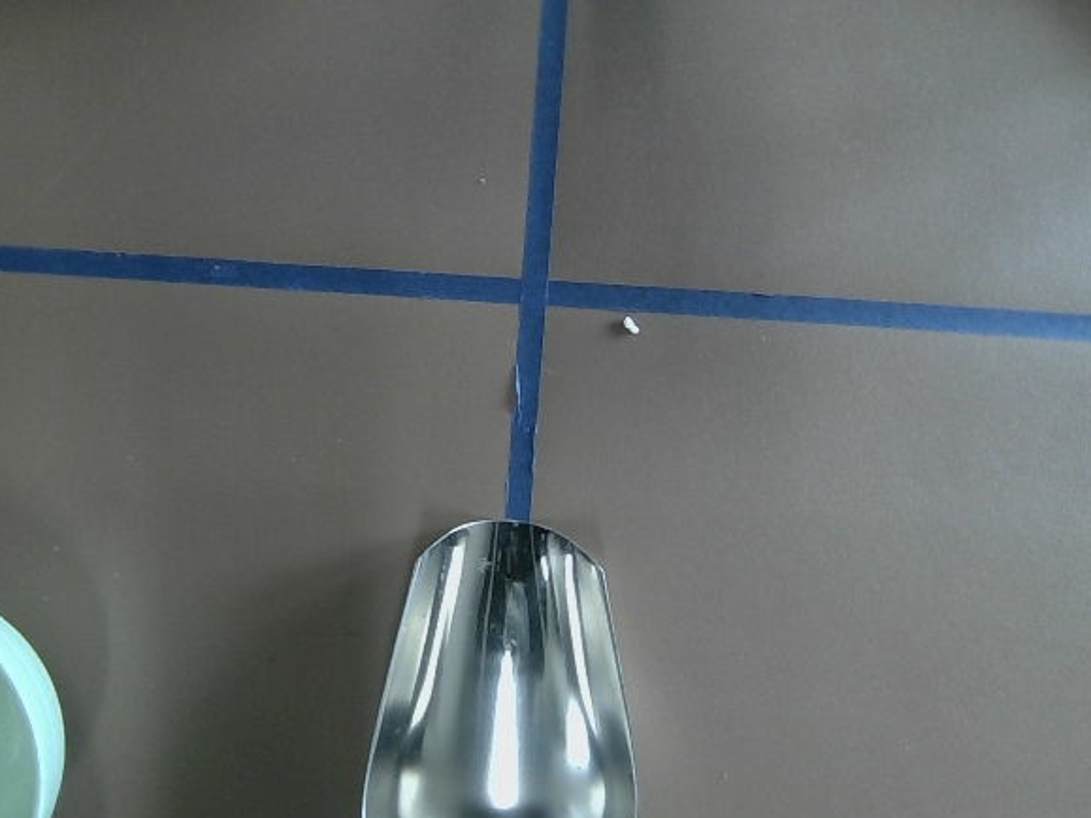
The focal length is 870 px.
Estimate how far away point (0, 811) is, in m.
0.344
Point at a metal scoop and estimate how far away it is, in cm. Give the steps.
Pixel: (498, 796)
Edges: (379, 712), (624, 712)
Size in pixels = 624 - 379 = 245 px
Physical size ≈ 9.2 cm
Depth = focal length · physical size / size in pixels = 870 · 9.2 / 245 = 32.7 cm
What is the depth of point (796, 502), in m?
0.345
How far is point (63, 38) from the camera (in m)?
0.336
